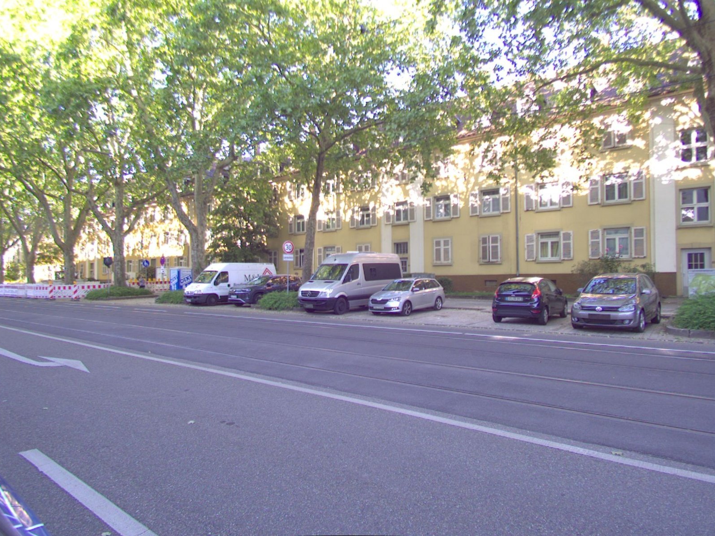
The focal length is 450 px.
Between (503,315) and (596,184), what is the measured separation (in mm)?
14376

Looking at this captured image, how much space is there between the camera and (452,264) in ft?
97.8

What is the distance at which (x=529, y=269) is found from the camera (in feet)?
87.7

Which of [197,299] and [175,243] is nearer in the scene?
[197,299]

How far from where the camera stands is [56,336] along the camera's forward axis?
11.7 m

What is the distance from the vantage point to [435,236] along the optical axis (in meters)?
30.6

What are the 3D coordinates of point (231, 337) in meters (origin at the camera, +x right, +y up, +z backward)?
(-3.07, -1.65, -10.83)

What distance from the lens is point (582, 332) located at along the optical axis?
1249 cm

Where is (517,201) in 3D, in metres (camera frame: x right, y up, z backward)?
(9.72, 3.94, -27.20)

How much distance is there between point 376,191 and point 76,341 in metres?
25.7

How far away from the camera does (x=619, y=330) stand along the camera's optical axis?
12597 mm

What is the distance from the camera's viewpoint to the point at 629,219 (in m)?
23.6

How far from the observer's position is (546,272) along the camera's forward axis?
1029 inches

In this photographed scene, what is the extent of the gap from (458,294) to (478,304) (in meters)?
6.85

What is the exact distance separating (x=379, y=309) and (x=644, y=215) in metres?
15.6

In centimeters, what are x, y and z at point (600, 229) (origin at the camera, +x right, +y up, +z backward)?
(1321, 204, -2440)

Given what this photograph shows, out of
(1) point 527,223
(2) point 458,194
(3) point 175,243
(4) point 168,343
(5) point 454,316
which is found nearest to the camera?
(4) point 168,343

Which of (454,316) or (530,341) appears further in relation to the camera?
(454,316)

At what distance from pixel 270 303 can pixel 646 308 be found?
583 inches

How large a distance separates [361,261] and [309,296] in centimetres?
286

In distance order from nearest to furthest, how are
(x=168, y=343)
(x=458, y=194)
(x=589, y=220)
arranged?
(x=168, y=343) < (x=589, y=220) < (x=458, y=194)

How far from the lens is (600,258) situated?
2437 cm

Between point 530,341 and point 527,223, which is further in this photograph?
point 527,223
